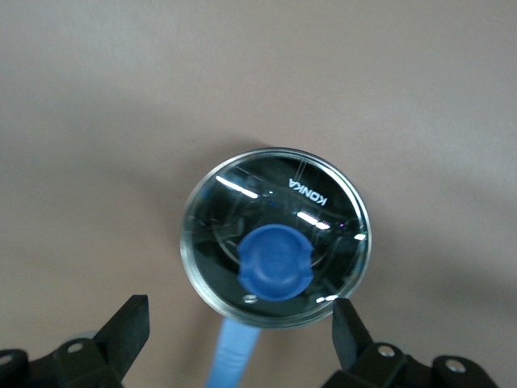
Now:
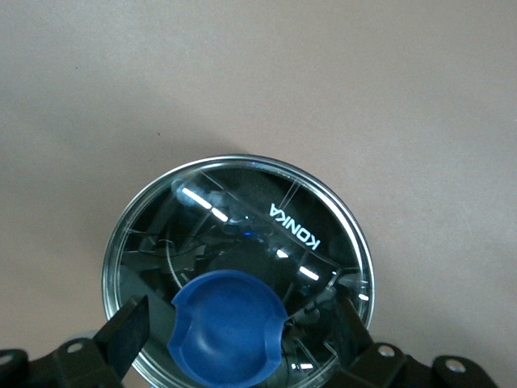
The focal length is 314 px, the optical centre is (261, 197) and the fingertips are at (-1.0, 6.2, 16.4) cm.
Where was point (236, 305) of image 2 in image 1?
[279, 246]
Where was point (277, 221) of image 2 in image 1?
[295, 190]
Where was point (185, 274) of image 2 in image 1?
[230, 240]
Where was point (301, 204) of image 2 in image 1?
[310, 175]
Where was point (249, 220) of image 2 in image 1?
[273, 193]
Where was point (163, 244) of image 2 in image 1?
[210, 222]
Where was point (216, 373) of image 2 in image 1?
[272, 291]
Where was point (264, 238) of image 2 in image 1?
[288, 204]
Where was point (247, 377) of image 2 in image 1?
[292, 290]
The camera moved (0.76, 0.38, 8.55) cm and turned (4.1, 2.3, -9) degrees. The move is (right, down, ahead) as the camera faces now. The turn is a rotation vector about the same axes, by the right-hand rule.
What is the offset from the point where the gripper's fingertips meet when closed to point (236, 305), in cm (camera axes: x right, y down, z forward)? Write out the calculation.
In image 1: (279, 246)
Lens distortion: small
Without the rotation = (279, 246) rotated by (-4.1, -2.3, 9) degrees = (257, 270)
Shift in y = 270 - 305 = -35 px
Pixels from centre = 270 - 197 = 73 px
Depth = (focal length · move down - pixels from centre · move ahead) / shift = (314 · 0.38 - 73 · 8.55) / (-35) = (119.32 - 624.15) / (-35) = -504.83 / (-35) = 14.4 cm
Right of the camera = (x - centre x) · depth / focal length = (236 - 261) · 14.4 / 314 = -1.1 cm
Down from the camera = (y - centre y) · depth / focal length = (305 - 197) · 14.4 / 314 = 5.0 cm
Offset = (right, down, depth) - fingertips = (-1.1, 5.0, 14.4) - (-1.0, 6.2, 16.4) = (-0.1, -1.2, -2.0) cm
Between the fingers? maybe
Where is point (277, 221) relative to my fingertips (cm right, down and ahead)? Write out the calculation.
In image 1: (295, 190)
Lens distortion: small
Without the rotation = (295, 190) rotated by (-4.1, -2.3, 9) degrees = (281, 217)
Shift in x = 281 - 277 = 4 px, too small to triangulate
Depth ≈ 19.9 cm
Right of the camera = (x - centre x) · depth / focal length = (277 - 261) · 19.9 / 314 = 1.0 cm
Down from the camera = (y - centre y) · depth / focal length = (221 - 197) · 19.9 / 314 = 1.5 cm
Offset = (right, down, depth) - fingertips = (1.0, 1.5, 19.9) - (-1.0, 6.2, 16.4) = (2.0, -4.7, 3.5) cm
Between the fingers? no
